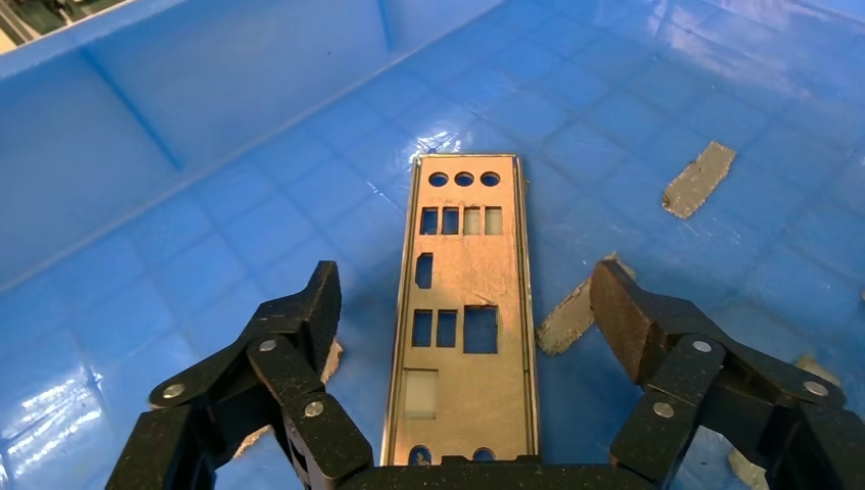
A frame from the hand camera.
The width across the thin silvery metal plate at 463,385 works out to 5.3 centimetres.
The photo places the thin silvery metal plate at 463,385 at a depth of 16.4 centimetres.
